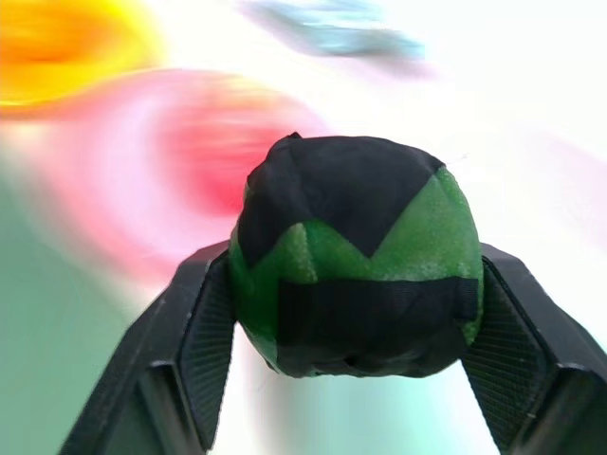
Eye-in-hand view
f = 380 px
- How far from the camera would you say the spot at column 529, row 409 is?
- 64 millimeters.
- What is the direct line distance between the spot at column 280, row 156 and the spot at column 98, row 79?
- 280 millimeters.
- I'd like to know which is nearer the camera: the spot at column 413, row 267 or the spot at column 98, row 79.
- The spot at column 413, row 267.
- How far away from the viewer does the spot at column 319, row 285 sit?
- 65 millimeters.
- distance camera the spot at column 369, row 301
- 64 millimeters.
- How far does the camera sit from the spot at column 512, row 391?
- 67 millimeters.
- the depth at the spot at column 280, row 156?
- 80 millimeters.
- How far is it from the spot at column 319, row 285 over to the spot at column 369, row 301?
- 9 millimeters.
